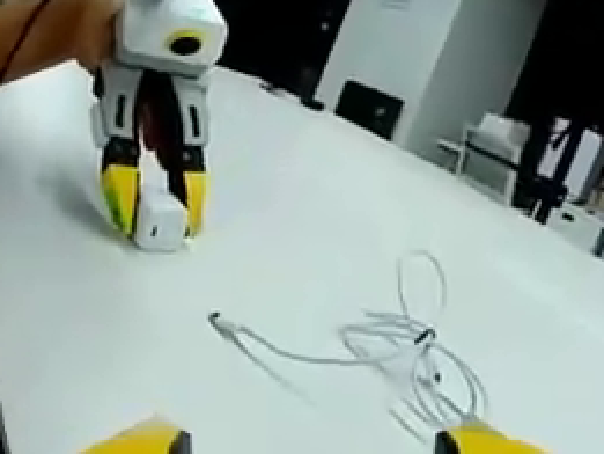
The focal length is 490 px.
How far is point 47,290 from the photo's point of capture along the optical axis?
0.805ft

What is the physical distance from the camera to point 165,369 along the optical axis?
0.231 m

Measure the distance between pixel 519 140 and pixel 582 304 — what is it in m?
2.271

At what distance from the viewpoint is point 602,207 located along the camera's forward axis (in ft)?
8.722

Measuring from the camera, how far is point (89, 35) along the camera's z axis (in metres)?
0.350

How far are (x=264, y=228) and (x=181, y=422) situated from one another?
279 millimetres

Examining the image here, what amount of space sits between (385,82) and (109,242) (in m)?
2.952

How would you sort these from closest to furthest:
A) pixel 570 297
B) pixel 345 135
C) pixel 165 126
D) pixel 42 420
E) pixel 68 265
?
pixel 42 420, pixel 68 265, pixel 165 126, pixel 570 297, pixel 345 135

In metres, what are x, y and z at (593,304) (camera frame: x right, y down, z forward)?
(0.439, 0.124, 0.641)

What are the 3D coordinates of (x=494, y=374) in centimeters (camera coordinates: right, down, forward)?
(14.8, 11.6, 34.8)

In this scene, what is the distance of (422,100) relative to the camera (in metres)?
2.887

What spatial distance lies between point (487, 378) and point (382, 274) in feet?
0.520

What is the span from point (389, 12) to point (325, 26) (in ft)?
2.813

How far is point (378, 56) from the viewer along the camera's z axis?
306.8 cm

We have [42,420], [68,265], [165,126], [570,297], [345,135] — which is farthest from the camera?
[345,135]

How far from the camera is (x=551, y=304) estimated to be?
0.572m

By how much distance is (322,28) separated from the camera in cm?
374.4

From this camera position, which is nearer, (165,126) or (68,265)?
(68,265)

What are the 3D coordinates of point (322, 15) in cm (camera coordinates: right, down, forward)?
(16.9, -173.4, 375.2)

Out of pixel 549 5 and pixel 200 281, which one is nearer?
pixel 200 281

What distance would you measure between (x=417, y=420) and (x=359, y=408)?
0.122ft

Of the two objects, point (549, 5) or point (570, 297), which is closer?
point (570, 297)

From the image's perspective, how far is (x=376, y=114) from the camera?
9.699 ft
